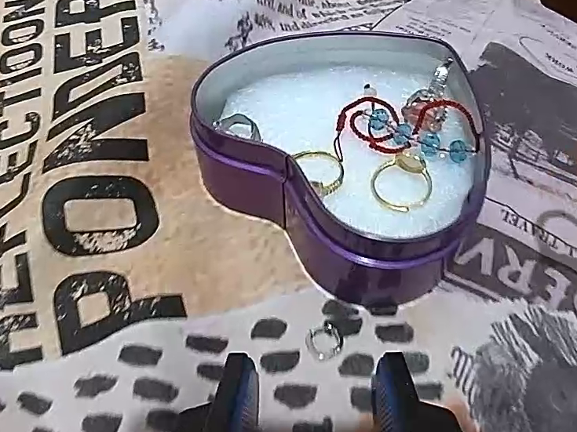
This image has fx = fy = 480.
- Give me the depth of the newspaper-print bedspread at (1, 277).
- Approximately 124 millimeters
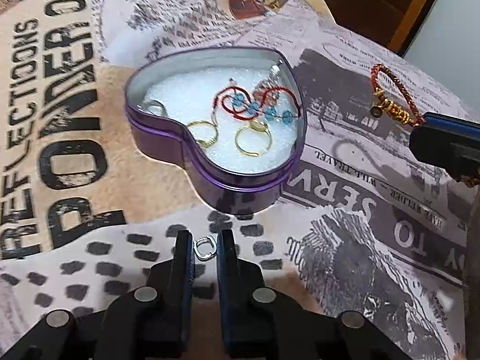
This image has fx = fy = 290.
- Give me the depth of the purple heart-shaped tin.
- Approximately 141 millimeters
